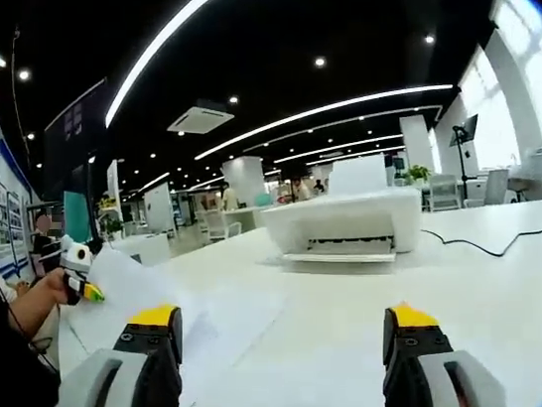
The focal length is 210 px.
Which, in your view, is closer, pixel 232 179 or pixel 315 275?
pixel 315 275

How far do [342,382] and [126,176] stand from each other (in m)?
6.634

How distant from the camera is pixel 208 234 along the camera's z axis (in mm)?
3772

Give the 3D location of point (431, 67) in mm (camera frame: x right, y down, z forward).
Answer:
(2792, -2538, 2288)

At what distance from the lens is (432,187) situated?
227.3 cm

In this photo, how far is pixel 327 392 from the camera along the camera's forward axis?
125 millimetres

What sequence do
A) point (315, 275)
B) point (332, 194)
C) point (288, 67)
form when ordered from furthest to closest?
point (288, 67) > point (332, 194) > point (315, 275)

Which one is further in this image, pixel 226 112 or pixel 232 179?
pixel 232 179

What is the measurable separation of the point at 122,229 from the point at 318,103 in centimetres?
435.7

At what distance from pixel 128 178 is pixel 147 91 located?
3632 millimetres

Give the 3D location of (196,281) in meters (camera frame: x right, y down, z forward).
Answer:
(-0.200, 0.202, 0.500)

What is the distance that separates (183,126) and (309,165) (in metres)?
3.260

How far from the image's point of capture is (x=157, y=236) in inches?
77.41

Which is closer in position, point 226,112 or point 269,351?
point 269,351

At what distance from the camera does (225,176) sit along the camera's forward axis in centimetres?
542.8

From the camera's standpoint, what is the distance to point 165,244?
79.23 inches

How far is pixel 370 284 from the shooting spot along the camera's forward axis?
1.057 ft

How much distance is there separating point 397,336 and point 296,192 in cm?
432.3

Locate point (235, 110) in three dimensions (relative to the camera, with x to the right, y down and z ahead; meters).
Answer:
(-0.692, -1.790, 3.715)

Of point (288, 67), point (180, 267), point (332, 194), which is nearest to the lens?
point (180, 267)

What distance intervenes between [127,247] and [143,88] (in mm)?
2299

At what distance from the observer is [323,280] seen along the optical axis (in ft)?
1.271

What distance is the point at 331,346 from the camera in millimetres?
192
